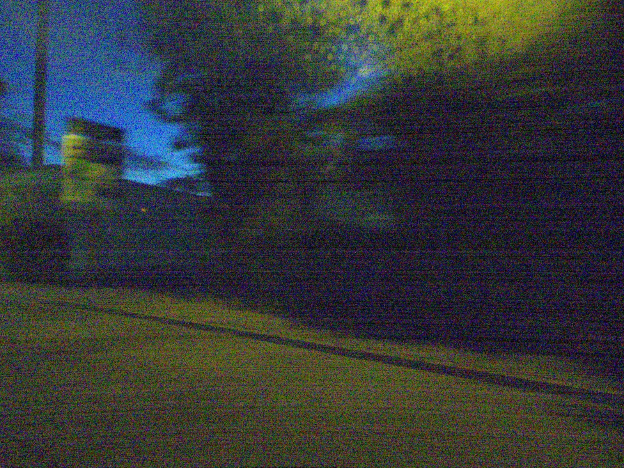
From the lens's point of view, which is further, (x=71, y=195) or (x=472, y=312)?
(x=71, y=195)

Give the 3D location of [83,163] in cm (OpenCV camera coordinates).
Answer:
(-778, -231, 1261)

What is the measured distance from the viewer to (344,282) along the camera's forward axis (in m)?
8.31

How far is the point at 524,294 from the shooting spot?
541 cm

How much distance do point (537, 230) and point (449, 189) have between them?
4.21 ft

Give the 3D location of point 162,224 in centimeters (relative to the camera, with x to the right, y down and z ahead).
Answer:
(-797, -48, 1995)

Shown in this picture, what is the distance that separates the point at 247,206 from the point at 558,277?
6.28 meters

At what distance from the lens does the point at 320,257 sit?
8.04m

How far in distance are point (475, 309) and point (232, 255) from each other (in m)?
5.48

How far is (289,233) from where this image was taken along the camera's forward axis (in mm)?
8413

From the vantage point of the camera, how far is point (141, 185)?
18643 millimetres

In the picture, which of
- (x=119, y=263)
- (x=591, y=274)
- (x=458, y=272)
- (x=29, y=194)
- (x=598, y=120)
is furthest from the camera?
(x=119, y=263)

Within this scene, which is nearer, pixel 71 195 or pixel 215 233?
pixel 215 233

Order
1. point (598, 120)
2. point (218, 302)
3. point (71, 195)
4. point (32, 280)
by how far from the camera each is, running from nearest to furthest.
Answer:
1. point (598, 120)
2. point (218, 302)
3. point (71, 195)
4. point (32, 280)

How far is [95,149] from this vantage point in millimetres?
12862

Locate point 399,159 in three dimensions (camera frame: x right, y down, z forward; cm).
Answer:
(153, -126, 689)

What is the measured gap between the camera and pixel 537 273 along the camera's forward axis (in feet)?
17.9

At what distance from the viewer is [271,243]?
8.49 m

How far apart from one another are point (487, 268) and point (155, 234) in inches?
683

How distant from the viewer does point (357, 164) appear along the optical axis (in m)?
5.99

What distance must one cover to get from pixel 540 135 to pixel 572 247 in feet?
5.12

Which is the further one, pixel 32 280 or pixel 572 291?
pixel 32 280

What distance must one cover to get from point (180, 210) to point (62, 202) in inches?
266
